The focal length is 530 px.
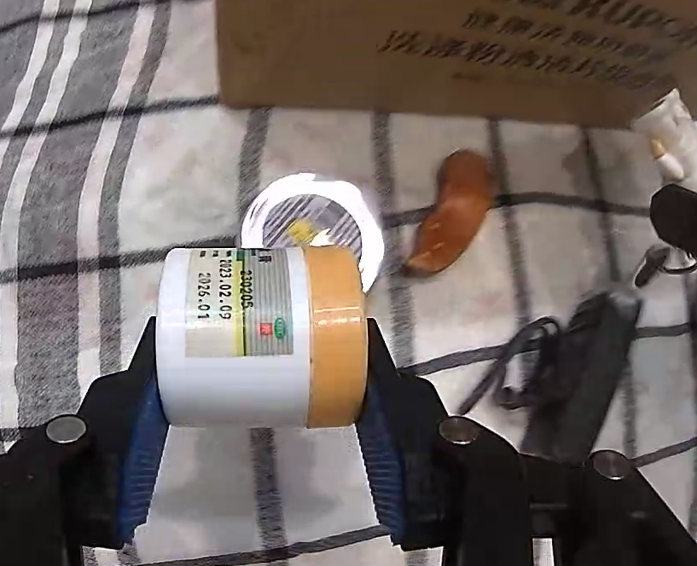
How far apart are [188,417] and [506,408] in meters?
0.137

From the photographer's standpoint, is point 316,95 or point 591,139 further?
point 591,139

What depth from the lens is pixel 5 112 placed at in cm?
17.3

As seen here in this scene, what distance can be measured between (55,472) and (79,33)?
7.70 inches

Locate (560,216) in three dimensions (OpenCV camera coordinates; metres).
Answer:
(0.094, -0.026, 0.217)

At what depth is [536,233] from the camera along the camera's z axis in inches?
8.36

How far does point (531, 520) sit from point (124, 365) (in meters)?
0.146

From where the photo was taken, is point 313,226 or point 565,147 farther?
point 565,147

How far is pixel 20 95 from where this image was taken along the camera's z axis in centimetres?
17.6

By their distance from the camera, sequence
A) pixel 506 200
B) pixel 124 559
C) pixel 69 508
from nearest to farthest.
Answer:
pixel 69 508, pixel 124 559, pixel 506 200

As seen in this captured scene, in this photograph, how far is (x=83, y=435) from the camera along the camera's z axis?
0.249 ft

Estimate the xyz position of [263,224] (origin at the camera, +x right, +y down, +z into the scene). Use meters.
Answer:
(-0.028, -0.019, 0.170)

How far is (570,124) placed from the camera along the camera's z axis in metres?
0.224

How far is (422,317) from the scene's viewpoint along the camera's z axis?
196 millimetres

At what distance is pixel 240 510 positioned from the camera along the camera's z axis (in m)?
0.170

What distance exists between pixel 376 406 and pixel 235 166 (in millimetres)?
126

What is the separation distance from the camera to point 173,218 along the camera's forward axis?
0.598 ft

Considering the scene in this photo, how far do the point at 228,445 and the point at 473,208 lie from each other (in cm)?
12.5

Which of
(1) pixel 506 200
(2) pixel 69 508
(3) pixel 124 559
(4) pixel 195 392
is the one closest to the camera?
(2) pixel 69 508

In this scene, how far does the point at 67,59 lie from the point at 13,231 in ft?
0.257

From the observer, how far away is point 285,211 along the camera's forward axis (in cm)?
17.3

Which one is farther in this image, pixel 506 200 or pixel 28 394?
pixel 506 200

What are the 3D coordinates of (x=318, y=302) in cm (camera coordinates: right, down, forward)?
(-0.6, 0.4, 9.8)
